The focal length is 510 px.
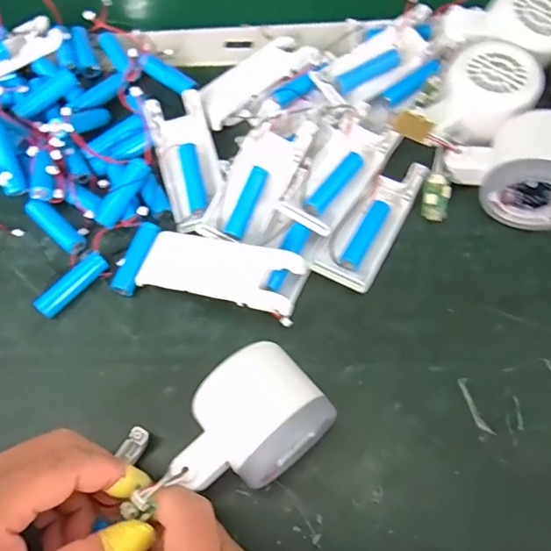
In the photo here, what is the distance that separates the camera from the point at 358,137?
1.180ft

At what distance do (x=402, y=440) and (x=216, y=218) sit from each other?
180 millimetres

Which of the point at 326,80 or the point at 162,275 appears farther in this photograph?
the point at 326,80

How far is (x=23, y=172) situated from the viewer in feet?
1.20

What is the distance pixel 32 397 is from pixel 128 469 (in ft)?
0.34

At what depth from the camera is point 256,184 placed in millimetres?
343

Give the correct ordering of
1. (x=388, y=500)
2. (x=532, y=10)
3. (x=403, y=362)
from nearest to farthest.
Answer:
1. (x=388, y=500)
2. (x=403, y=362)
3. (x=532, y=10)

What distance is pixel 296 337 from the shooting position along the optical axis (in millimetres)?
320

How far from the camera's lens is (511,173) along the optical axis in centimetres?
31.3

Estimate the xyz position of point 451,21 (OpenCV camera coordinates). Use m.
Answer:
(0.123, -0.178, 0.360)

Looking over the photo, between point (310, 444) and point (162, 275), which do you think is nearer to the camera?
point (310, 444)

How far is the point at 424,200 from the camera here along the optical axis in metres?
0.34

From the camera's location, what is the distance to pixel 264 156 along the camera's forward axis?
0.35 metres

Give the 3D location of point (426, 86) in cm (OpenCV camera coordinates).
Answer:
(10.9, -13.6, 37.0)

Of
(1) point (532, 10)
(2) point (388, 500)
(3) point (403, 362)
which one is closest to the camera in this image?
(2) point (388, 500)

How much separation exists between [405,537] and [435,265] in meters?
0.16

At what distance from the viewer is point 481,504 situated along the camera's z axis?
0.28 m

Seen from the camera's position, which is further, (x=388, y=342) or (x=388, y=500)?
(x=388, y=342)

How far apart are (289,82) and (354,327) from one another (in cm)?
19.4

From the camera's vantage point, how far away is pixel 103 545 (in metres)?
0.23

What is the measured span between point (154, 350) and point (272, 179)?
13.9 cm

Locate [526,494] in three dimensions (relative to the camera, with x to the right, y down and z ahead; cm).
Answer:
(13.5, 11.8, 27.6)

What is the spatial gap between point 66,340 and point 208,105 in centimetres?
19.5
